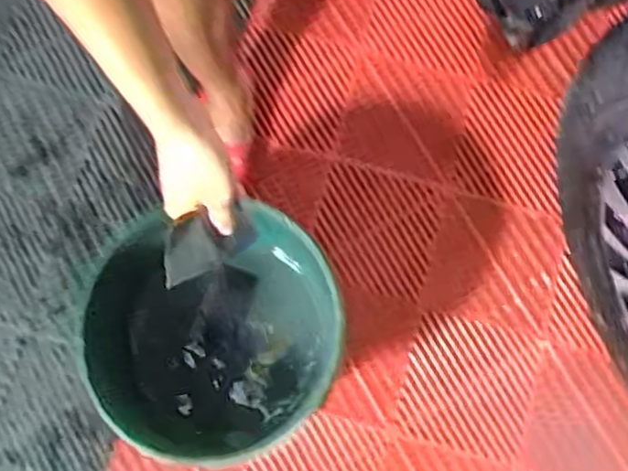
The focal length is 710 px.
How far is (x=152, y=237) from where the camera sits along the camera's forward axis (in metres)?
1.147

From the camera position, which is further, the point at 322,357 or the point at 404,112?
the point at 404,112

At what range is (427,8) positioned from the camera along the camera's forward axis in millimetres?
1225

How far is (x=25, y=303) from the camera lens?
3.661 ft

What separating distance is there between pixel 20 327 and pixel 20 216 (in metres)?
0.177

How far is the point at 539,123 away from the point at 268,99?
456 mm

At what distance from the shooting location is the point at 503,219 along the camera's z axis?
1.171 metres

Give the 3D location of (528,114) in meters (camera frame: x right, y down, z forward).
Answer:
(0.362, -0.204, 1.198)

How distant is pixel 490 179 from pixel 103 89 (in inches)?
26.28

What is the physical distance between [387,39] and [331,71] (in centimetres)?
11.2

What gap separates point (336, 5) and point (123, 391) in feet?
2.424

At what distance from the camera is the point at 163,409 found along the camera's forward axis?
3.134ft

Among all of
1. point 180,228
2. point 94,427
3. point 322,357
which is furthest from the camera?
point 94,427

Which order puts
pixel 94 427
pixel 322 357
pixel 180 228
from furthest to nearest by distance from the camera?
pixel 94 427, pixel 322 357, pixel 180 228

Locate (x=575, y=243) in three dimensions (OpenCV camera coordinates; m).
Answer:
(0.383, 0.012, 1.046)

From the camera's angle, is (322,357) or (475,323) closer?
(322,357)

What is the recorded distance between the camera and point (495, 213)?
117.4cm

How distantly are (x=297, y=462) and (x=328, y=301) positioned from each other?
26.9 centimetres

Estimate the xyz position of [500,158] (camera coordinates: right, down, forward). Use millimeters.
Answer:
(310, -128, 1186)

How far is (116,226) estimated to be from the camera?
1.155 metres

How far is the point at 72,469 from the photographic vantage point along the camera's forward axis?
1.130m

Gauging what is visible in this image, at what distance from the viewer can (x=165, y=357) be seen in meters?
1.065

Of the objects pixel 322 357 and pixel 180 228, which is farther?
pixel 322 357
